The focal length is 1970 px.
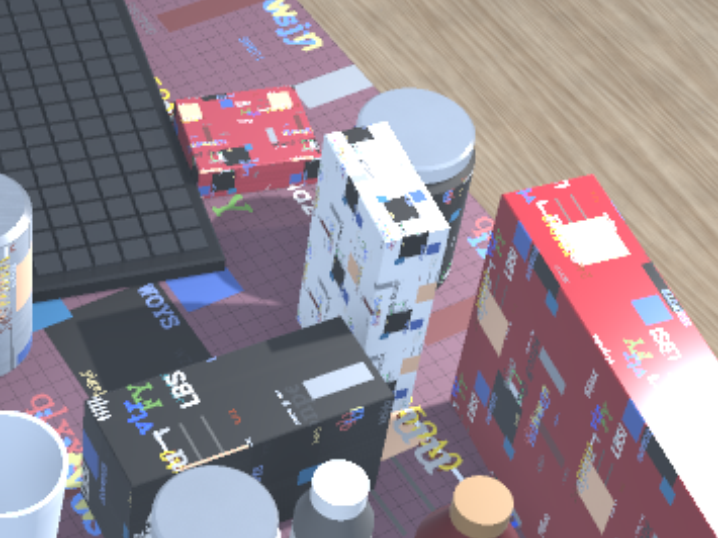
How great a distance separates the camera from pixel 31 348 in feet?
3.952

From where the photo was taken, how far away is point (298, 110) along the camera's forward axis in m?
1.339

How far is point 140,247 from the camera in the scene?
1.249 metres

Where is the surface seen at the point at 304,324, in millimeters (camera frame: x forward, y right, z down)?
(1236, -34, 35)

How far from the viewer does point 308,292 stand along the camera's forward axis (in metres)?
1.215

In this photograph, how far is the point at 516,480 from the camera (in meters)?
1.149

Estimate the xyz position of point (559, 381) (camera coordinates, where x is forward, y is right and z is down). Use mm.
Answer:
(1069, 107, 60)

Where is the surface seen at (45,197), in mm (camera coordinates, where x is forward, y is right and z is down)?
(1269, -203, -47)

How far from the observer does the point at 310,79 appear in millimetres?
1400

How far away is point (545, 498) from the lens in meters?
1.118

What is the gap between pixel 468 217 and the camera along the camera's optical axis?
132.6 cm

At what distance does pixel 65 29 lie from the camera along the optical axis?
4.529ft
